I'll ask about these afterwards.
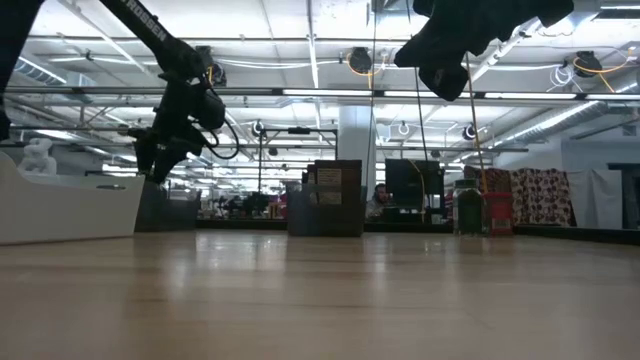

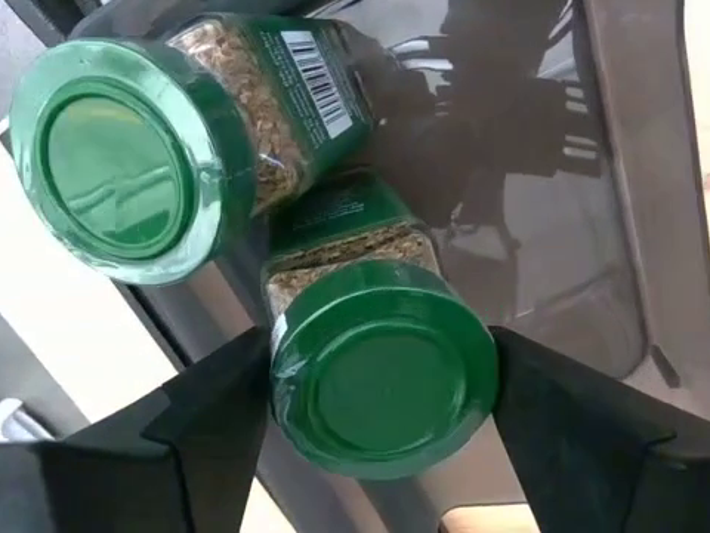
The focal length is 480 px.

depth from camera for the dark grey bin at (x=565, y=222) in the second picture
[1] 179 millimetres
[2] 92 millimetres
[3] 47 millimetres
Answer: [1] 179 millimetres
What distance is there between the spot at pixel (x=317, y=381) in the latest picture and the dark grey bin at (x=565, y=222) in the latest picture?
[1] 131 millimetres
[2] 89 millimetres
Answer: [1] 131 millimetres
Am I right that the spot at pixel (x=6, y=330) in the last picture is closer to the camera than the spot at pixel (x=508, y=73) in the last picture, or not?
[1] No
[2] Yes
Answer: [1] No
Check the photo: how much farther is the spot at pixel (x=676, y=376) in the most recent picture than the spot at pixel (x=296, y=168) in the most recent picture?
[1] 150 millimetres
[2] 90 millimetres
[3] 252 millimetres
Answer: [2] 90 millimetres
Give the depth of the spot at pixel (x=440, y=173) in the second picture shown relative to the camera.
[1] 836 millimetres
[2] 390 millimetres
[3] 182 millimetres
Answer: [3] 182 millimetres
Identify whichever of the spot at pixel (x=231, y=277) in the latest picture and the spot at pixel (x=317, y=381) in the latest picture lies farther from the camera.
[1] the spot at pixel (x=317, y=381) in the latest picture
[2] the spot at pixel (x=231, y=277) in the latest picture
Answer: [2] the spot at pixel (x=231, y=277) in the latest picture
